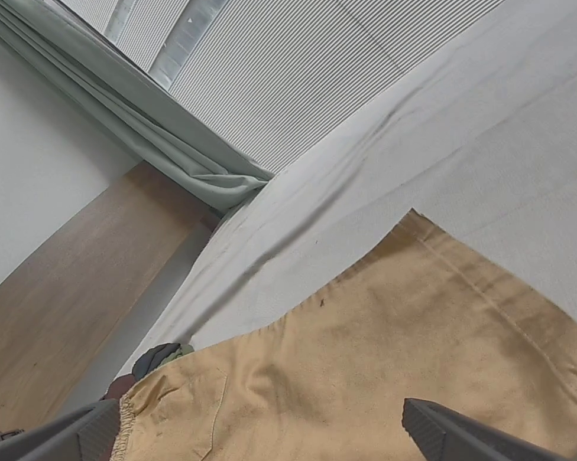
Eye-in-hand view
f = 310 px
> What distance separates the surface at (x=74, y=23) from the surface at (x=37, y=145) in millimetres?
Approx. 563mm.
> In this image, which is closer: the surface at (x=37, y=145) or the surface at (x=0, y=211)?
The surface at (x=0, y=211).
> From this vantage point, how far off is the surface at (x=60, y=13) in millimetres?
Approx. 973mm.
